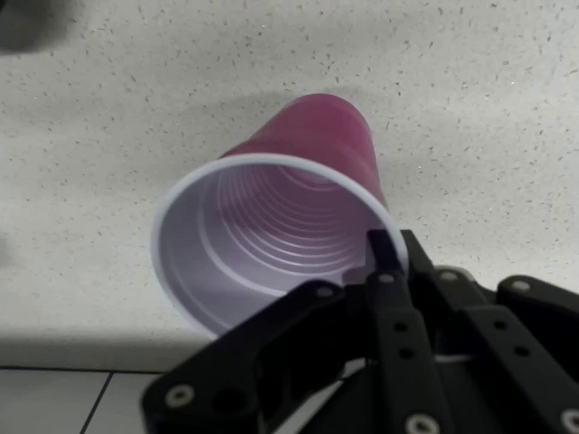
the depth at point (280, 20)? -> approx. 0.255 m
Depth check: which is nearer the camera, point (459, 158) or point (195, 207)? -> point (195, 207)
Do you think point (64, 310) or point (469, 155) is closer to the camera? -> point (469, 155)
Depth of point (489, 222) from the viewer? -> approx. 0.326 m
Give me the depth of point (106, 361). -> approx. 0.546 m
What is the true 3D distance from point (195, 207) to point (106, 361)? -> approx. 0.443 m
